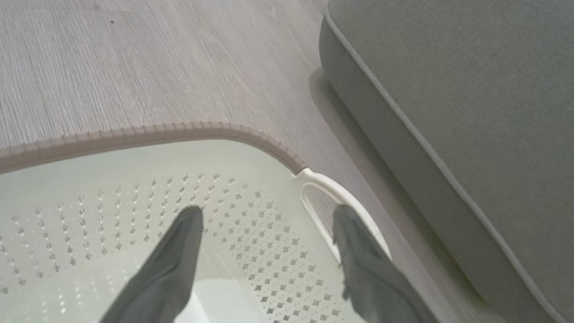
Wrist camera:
Which of the seat at column 523, row 118 and the spot at pixel column 220, row 109 is at the greater distance from the camera?
Answer:
the spot at pixel column 220, row 109
i need the depth for the spot at pixel column 440, row 25
Use inches.
Answer:
around 15.3 in
Is the spot at pixel column 121, row 95 nearer the camera than the spot at pixel column 59, row 255, or is it the reverse?
Answer:
the spot at pixel column 59, row 255
Taking depth into account, what's the distance between the seat at column 523, row 118 and the spot at pixel column 59, row 255? Use inches.
Answer:
around 17.8 in
What is the distance between the camera and the spot at pixel column 70, row 71? Use inches.
Answer:
around 15.7 in
What distance separates the spot at pixel column 106, row 185 from the camera? Use inches.
Answer:
around 9.0 in
